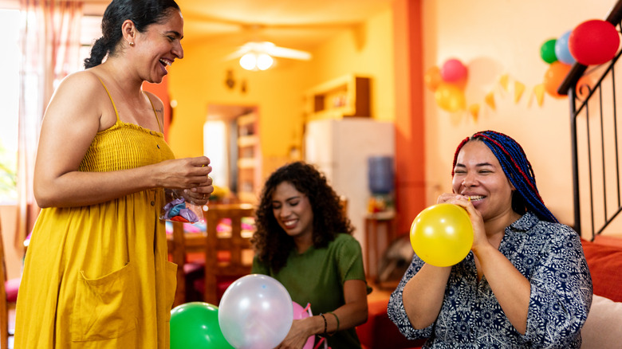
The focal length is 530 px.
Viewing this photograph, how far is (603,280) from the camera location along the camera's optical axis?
1.60 meters

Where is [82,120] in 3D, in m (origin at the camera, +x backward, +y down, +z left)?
(-1.12, -0.11, 0.48)

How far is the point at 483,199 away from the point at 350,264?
0.61 meters

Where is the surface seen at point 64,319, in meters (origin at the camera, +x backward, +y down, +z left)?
(-1.11, 0.31, 0.52)

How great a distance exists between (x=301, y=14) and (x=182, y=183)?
5.34 metres

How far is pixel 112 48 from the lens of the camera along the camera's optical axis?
1286 mm

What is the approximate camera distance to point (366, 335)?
2.14 m

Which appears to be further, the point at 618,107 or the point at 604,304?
the point at 618,107

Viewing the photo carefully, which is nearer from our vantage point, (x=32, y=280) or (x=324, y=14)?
(x=32, y=280)

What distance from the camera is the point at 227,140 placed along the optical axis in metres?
9.55

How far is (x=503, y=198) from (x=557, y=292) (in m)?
0.31

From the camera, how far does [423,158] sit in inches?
217

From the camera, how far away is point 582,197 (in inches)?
143

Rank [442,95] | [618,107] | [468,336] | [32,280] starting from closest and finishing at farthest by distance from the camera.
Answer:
[32,280] < [468,336] < [618,107] < [442,95]

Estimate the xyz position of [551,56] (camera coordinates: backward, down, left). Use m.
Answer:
(-3.57, -0.79, -1.61)

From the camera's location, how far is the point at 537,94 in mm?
3955

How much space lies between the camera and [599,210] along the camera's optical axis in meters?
3.57

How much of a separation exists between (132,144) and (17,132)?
13.0 ft

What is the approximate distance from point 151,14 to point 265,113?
677 centimetres

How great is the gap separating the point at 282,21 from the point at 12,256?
3871 mm

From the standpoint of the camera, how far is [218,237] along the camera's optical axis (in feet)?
9.66

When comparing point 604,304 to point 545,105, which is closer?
point 604,304

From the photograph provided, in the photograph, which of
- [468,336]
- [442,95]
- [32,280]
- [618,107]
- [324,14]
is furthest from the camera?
[324,14]
